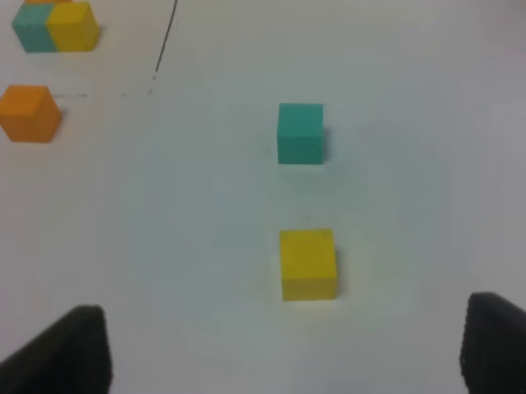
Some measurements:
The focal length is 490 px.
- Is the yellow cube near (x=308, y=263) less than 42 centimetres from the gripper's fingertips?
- Yes.
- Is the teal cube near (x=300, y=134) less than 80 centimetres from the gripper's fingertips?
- Yes.
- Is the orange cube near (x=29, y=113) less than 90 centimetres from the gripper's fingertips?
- Yes.
